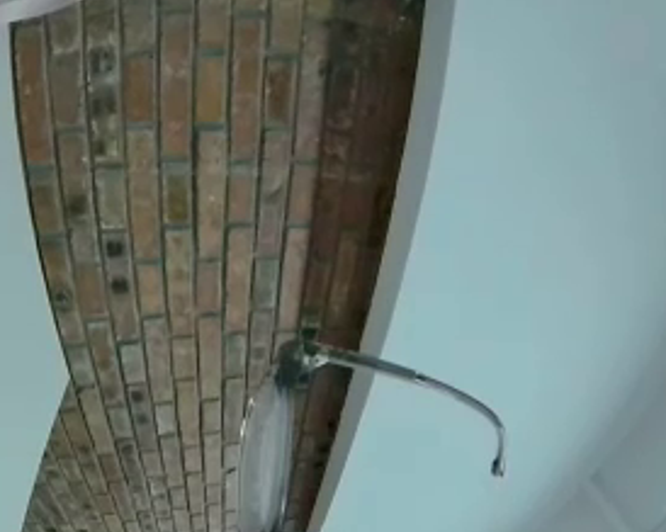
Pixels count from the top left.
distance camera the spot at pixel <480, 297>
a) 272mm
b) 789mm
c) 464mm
b
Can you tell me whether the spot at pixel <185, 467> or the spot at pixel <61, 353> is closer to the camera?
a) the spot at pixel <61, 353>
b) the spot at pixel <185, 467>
a
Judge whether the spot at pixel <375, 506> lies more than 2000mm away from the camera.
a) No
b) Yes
a
